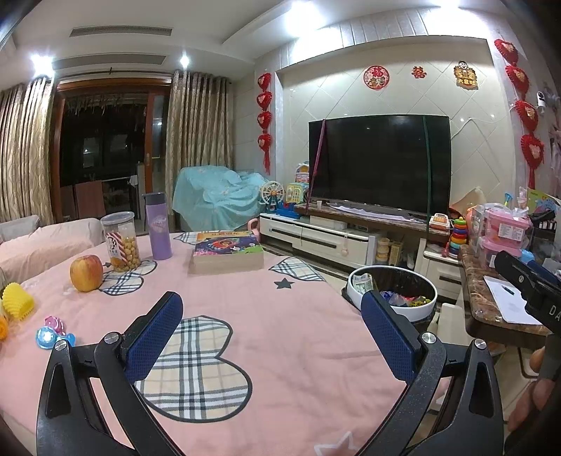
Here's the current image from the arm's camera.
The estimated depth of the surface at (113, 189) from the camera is 3.0 meters.
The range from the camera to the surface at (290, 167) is 2.3 meters.
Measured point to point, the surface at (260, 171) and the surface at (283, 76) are 1.2 meters apart.
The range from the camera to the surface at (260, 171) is 2.6 meters.
